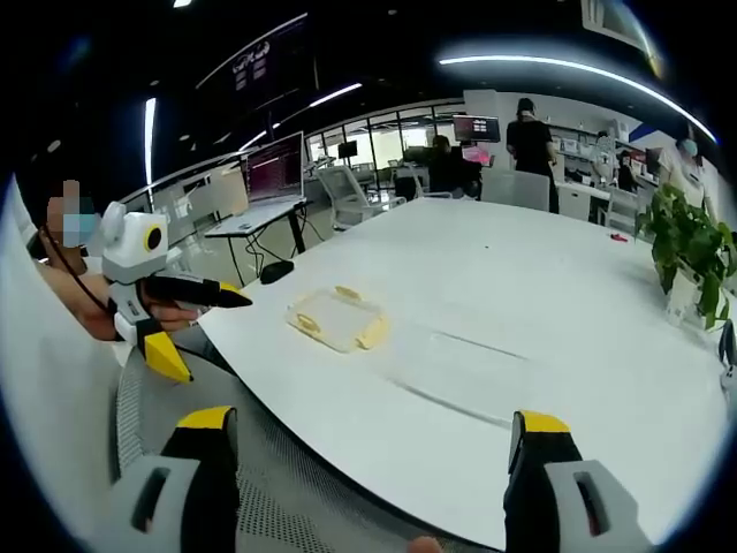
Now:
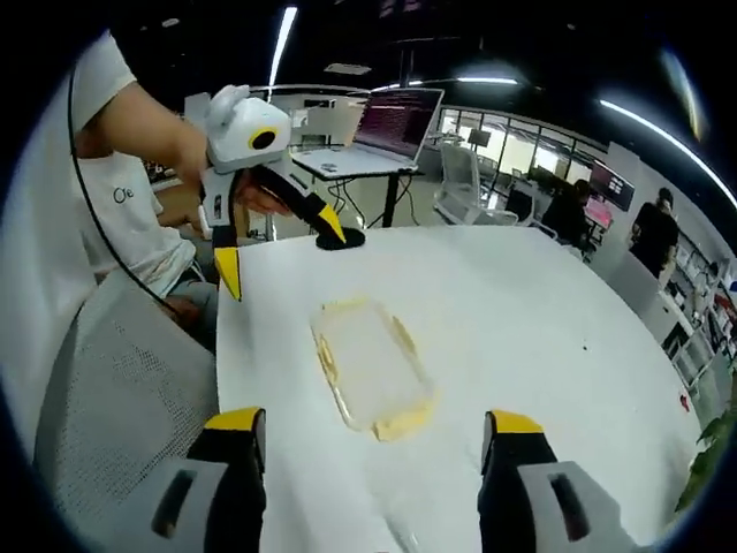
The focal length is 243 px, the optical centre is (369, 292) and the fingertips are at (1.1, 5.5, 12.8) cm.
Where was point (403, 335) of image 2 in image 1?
[347, 293]
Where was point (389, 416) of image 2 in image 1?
[362, 334]
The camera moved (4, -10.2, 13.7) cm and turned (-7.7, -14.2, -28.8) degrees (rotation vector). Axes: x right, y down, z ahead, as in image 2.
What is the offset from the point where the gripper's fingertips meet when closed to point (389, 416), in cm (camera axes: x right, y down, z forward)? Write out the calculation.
Same point in image 1: (362, 334)
Lens distortion: too large to triangulate
Depth ≈ 23.1 cm
Right of the camera ≈ 2.1 cm
Down from the camera ≈ 13.0 cm
From the fingertips = (right, down, depth) - fingertips = (2.1, 13.0, 23.1) - (1.1, 5.5, 12.8) = (1.0, 7.5, 10.3) cm
If I closed now, would that point be between the fingertips? no
